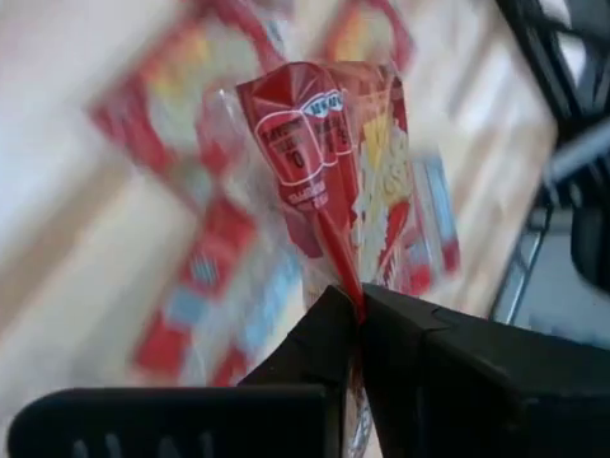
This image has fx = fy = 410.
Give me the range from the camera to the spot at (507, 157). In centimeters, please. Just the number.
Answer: 65.2
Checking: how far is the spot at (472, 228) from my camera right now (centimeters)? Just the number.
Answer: 59.7
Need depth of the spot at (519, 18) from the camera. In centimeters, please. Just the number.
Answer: 63.3
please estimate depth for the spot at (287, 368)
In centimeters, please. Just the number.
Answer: 6.3
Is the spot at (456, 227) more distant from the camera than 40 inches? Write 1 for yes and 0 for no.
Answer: 0
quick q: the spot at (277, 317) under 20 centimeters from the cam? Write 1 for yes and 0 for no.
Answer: 0
